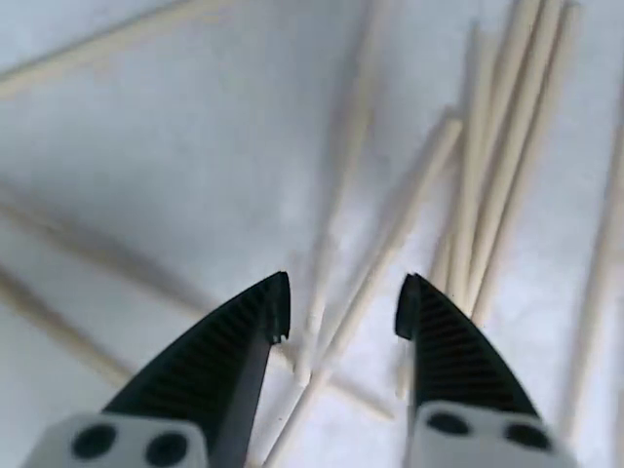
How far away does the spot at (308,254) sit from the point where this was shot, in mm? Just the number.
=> 144
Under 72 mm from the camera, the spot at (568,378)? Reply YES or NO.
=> NO
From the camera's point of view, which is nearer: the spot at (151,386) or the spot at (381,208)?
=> spot at (151,386)
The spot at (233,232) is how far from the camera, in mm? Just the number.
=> 141
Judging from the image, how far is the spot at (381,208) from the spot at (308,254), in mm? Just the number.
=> 28
